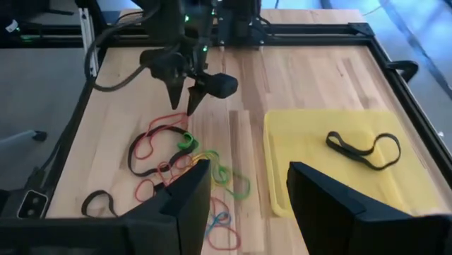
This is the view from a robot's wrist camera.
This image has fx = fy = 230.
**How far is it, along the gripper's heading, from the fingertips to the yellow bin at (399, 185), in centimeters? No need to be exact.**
In the pointing direction, the distance still to close between the jaws and the yellow bin at (399, 185) is 26 centimeters.

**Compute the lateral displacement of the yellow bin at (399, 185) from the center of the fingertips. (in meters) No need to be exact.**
Laterally, the yellow bin at (399, 185) lies away from the gripper tips by 0.30 meters to the right.

